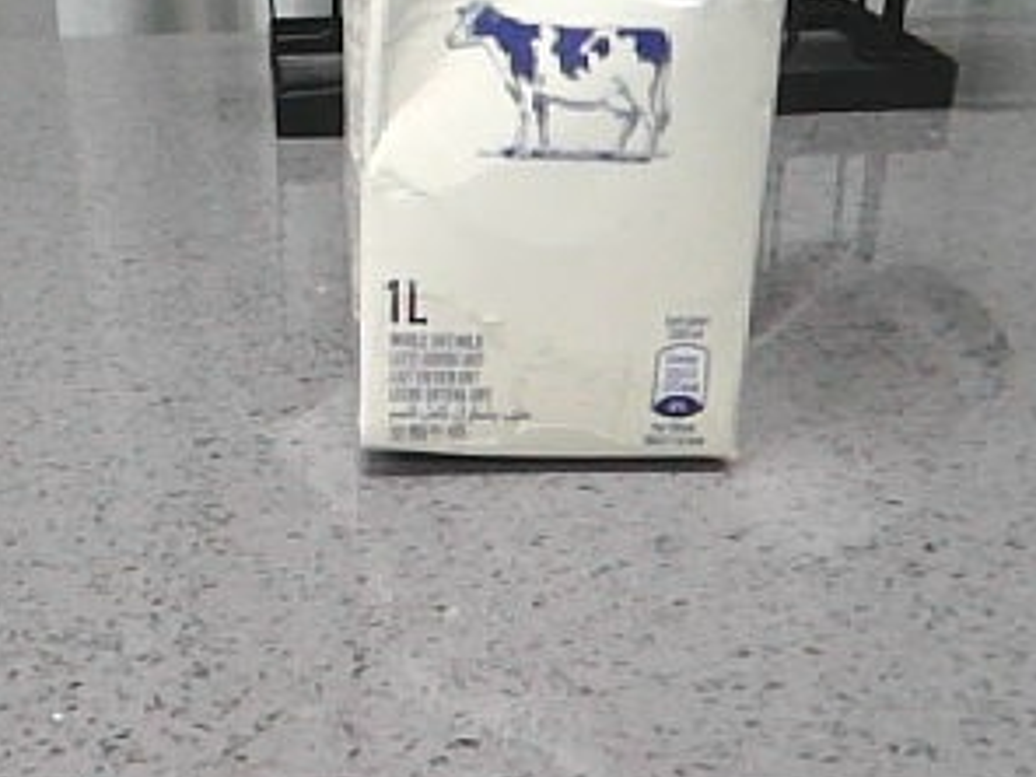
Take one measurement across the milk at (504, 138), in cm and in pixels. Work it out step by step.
Physical size ≈ 7.3 cm
Opposite edges: (348, 138), (764, 138)
Apparent size = 764 - 348 = 416 px
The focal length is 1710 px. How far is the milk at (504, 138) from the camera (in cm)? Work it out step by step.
Distance from the camera = focal length · physical size / apparent size = 1710 · 7.3 / 416 = 30.0 cm
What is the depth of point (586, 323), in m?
0.318
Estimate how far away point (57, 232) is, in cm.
48.7
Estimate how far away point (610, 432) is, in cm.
32.9
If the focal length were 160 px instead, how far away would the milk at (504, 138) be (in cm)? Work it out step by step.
Distance from the camera = focal length · physical size / apparent size = 160 · 7.3 / 416 = 2.8 cm
